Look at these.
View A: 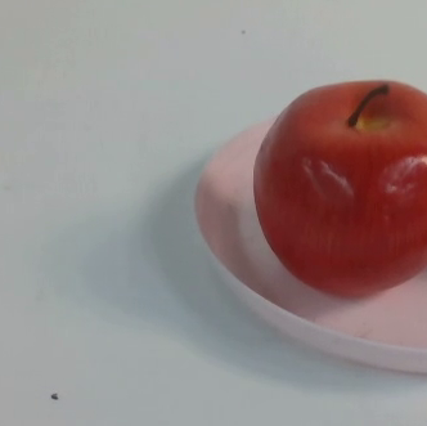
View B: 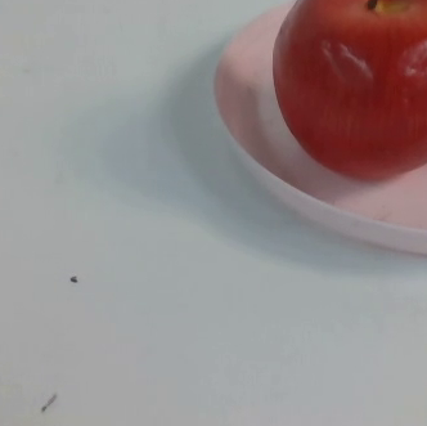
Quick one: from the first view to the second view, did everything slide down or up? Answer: up
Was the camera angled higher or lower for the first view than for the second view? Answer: higher
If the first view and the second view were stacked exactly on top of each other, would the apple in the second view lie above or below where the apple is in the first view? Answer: above
